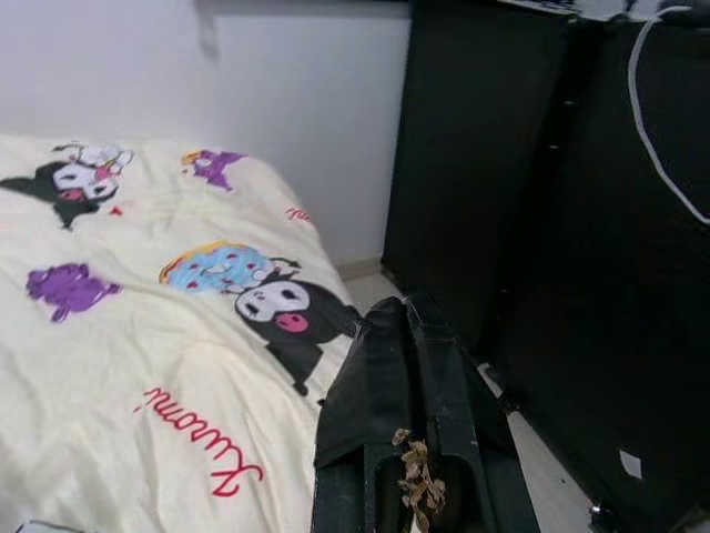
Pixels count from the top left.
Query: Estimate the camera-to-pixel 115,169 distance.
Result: 80.6 centimetres.
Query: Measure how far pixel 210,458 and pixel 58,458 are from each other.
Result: 12.9 centimetres.
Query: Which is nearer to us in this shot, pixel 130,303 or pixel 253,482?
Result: Pixel 253,482.
